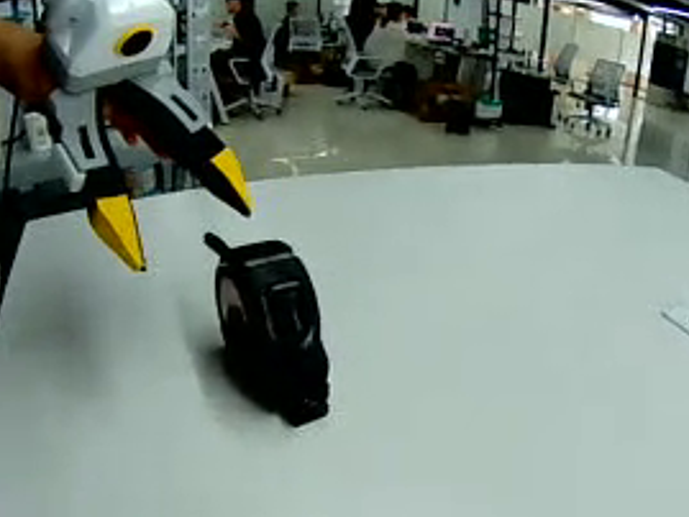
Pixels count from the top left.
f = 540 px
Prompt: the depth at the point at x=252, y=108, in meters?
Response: 4.502 meters.

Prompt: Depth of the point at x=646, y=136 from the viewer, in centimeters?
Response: 463.8 centimeters.

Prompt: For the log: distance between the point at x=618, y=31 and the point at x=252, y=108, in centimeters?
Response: 435.2 centimeters.

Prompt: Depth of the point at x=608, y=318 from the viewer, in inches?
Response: 17.3 inches.

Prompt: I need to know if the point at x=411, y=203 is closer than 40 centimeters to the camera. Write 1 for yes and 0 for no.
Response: 0

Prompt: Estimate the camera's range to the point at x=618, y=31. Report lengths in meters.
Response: 5.445 meters.

